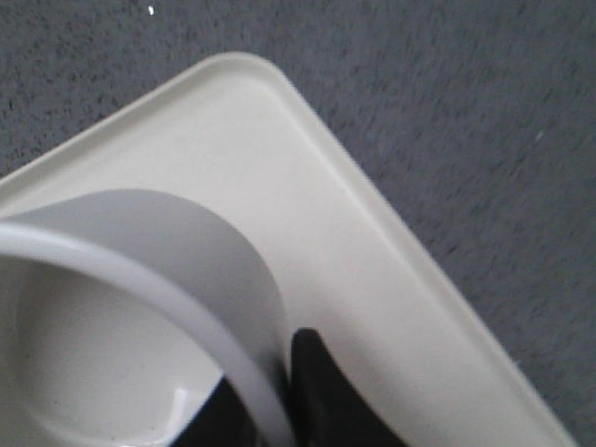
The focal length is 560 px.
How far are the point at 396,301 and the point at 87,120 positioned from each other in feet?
0.653

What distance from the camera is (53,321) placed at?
16.7 cm

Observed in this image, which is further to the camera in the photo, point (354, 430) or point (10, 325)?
point (10, 325)

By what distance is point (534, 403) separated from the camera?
276mm

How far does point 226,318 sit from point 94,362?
0.313ft

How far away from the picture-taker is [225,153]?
0.313 m

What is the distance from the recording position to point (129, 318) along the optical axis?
171 mm

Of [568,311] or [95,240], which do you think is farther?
[568,311]

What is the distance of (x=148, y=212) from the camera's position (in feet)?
0.662

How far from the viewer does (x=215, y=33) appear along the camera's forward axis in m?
0.339

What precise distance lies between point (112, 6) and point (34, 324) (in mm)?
239

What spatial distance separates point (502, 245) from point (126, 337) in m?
0.220

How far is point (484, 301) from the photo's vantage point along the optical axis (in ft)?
0.989

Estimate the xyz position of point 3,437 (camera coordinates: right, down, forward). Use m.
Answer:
(-0.079, 0.058, 0.149)

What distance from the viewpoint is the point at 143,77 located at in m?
0.325

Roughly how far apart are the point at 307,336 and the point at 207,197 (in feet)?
0.660

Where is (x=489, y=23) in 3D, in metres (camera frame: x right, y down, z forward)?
(0.120, -0.126, 0.359)

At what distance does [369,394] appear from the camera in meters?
0.279

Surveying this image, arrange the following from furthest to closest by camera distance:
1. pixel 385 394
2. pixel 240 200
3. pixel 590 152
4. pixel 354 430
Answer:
1. pixel 590 152
2. pixel 240 200
3. pixel 385 394
4. pixel 354 430

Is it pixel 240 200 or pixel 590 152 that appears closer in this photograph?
pixel 240 200

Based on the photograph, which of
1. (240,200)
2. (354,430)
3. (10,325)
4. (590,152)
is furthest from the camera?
(590,152)

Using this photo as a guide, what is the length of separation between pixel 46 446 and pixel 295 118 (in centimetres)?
21.7

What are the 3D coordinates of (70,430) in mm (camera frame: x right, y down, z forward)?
(-68, 62, 166)
